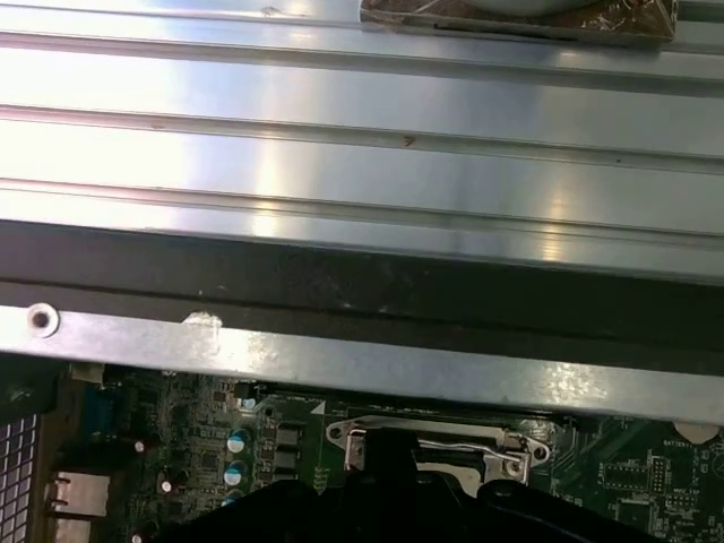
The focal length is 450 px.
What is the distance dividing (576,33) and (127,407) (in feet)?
0.967

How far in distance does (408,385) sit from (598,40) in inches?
9.88

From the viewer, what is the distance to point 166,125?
9.54 inches

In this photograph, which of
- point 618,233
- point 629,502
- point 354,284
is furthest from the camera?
point 618,233

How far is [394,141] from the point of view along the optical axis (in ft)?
0.796

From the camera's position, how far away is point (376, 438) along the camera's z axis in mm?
149

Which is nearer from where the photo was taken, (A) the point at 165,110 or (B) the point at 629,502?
(B) the point at 629,502

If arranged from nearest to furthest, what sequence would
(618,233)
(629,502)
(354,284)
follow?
1. (354,284)
2. (629,502)
3. (618,233)

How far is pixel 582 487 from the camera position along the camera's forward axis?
0.207 m

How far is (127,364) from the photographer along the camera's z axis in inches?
2.46

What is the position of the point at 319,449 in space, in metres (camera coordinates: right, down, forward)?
(-0.019, 0.081, 0.211)

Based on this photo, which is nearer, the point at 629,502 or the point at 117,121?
the point at 629,502

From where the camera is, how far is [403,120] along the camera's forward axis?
23.9cm

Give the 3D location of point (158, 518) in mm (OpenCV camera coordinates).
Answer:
(-97, 116, 214)

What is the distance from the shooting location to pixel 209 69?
24.1cm

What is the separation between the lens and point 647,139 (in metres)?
0.233

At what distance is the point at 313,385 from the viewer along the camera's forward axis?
0.062 metres

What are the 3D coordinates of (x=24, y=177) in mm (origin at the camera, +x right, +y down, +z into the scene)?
(-179, -54, 236)

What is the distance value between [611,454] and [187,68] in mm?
290

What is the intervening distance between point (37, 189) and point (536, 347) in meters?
0.272

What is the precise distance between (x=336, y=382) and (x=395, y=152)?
0.197 meters

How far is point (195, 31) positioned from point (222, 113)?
4.8 centimetres

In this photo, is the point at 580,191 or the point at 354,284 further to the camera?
the point at 580,191
